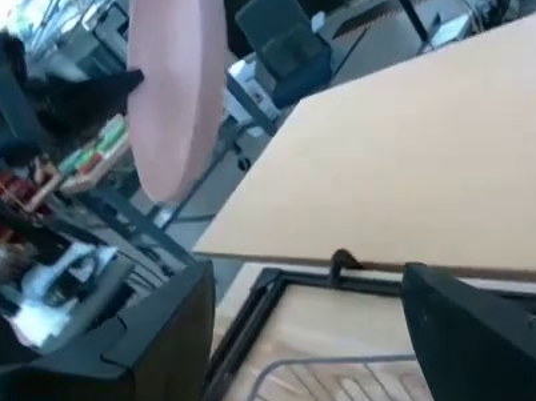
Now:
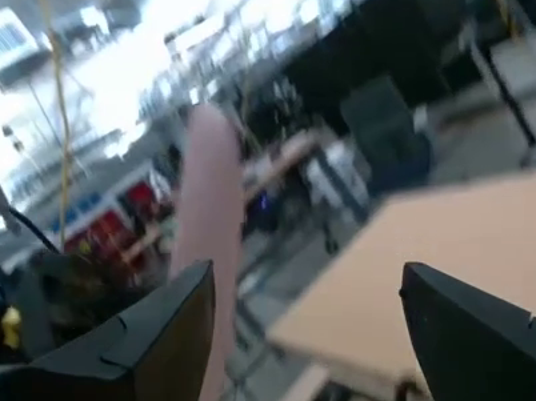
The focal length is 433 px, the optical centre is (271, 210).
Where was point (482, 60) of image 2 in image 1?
out of view
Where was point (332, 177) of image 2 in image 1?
[236, 94]
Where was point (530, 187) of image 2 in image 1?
[431, 64]
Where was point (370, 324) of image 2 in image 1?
[296, 216]
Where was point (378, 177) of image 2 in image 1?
[282, 89]
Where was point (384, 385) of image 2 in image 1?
[320, 266]
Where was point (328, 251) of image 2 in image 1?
[241, 167]
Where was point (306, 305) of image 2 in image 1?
[230, 214]
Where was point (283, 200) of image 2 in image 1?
hidden
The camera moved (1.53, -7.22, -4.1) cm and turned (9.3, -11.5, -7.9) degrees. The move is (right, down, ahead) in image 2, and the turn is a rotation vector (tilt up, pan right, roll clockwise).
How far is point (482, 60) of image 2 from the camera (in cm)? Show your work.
In image 1: out of view, so can't triangulate
Depth ≈ 267.6 cm
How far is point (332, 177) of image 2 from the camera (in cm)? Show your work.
In image 1: (236, 94)
Lens distortion: small
Without the rotation = (236, 94) rotated by (-9.3, 11.5, 7.9) degrees = (334, 169)
Disparity in y = 169 − 177 = -8 px, too small to triangulate
Depth ≈ 320.1 cm
